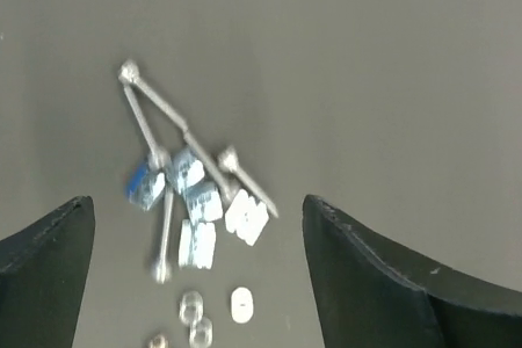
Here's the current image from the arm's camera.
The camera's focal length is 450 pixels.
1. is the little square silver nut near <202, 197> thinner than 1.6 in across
yes
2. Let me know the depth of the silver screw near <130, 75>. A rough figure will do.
10 in
